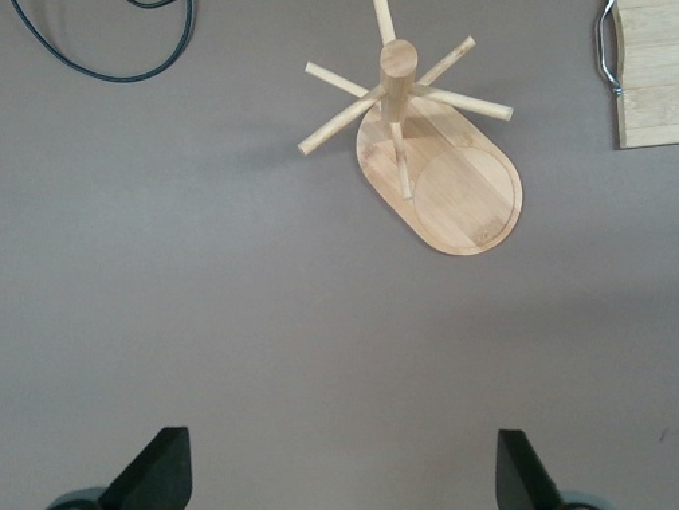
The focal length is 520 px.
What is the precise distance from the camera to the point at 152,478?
12.7cm

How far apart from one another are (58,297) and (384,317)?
1.337 ft

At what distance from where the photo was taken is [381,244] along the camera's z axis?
63.2 cm

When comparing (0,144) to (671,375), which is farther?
(0,144)

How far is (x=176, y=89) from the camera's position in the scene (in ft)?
2.093

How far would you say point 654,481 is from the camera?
2.049 feet

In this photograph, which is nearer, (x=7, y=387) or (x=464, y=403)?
(x=464, y=403)

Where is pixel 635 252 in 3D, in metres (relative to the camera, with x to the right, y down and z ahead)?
(0.360, -0.003, 0.606)

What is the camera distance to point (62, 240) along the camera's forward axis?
66.4cm

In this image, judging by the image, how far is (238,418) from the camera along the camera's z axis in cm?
66.4

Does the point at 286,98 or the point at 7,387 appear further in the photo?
the point at 7,387

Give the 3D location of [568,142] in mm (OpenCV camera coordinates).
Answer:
(273, -134, 603)

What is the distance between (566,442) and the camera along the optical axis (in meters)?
0.631

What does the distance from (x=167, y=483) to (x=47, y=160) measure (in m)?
0.631

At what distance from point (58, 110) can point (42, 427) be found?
39.9 cm

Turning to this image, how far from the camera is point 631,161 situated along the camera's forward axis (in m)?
0.598

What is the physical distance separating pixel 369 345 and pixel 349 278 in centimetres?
8.7

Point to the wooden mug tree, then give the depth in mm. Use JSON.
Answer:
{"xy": [419, 137], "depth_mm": 608}
